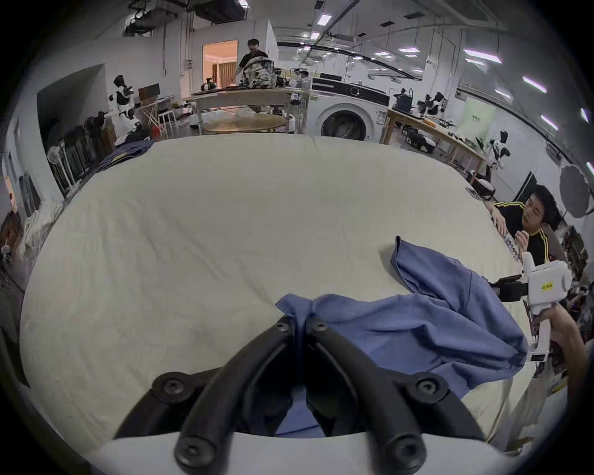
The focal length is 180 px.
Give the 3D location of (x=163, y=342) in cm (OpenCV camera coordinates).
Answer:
(-17.0, 13.2, 15.5)

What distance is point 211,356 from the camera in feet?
0.526

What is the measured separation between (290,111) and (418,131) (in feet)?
11.905

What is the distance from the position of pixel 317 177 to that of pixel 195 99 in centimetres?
120.5

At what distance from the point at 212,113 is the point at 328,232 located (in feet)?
6.139

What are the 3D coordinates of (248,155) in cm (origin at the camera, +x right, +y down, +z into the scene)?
(-15.0, -25.4, 48.9)

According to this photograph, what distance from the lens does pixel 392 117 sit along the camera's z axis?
104.8 centimetres

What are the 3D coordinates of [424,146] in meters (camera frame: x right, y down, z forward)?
(2.907, -2.108, 2.984)

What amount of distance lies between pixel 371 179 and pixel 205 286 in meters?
0.484

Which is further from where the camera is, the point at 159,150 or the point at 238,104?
the point at 238,104

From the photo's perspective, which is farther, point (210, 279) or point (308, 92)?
point (308, 92)

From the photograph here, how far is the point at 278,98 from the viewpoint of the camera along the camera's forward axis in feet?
3.340

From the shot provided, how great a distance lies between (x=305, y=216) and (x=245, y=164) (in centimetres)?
25.7

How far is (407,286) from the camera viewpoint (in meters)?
0.248

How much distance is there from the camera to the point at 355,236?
30.8 cm

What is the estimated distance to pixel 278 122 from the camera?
4.188 ft

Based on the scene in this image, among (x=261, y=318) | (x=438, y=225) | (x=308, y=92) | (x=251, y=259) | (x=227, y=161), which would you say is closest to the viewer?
(x=261, y=318)

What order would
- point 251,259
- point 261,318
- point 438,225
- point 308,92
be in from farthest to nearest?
point 308,92
point 438,225
point 251,259
point 261,318

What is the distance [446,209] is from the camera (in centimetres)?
42.6

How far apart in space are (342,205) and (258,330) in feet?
0.948

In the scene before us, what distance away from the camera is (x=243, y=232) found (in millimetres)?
287

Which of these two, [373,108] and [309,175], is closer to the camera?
[309,175]

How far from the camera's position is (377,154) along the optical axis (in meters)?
0.622
